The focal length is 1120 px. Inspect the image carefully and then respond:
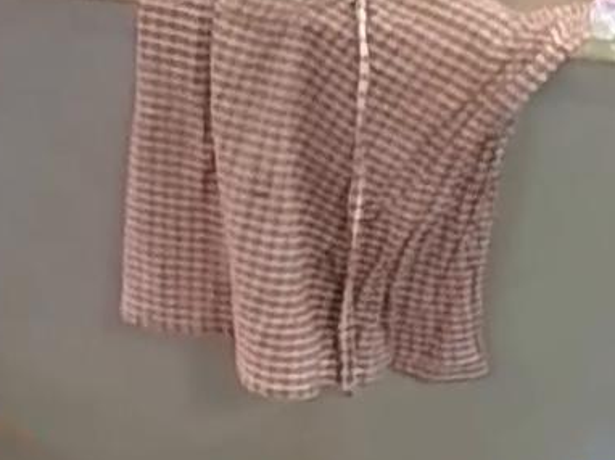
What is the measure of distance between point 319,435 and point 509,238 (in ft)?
0.91

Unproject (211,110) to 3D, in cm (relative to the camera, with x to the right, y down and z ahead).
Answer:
(-5.7, -7.1, 68.9)

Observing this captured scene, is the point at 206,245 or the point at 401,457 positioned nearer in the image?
the point at 206,245

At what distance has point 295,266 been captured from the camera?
2.348ft

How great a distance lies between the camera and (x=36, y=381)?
0.94 metres

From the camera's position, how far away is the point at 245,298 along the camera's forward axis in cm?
71.3

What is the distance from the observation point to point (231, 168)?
69.6 centimetres

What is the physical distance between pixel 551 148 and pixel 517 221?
76 mm

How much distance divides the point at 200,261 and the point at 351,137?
13.4 centimetres

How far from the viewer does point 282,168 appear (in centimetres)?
68.7

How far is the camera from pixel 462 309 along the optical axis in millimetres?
734

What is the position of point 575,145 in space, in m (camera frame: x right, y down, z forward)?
(0.156, -0.049, 0.653)

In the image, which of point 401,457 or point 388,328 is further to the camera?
point 401,457

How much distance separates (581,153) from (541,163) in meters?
0.03

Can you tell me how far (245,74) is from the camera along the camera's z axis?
67.4 centimetres

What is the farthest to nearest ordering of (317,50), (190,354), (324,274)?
1. (190,354)
2. (324,274)
3. (317,50)

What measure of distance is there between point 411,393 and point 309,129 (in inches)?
10.59

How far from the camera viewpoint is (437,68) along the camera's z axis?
0.64m

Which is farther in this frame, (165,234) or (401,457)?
(401,457)

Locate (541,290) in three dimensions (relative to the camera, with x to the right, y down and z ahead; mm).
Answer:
(162, 41, 769)

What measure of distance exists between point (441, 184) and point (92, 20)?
0.23 meters

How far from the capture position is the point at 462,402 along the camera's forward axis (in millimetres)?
863

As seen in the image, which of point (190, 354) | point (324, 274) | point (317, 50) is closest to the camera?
point (317, 50)
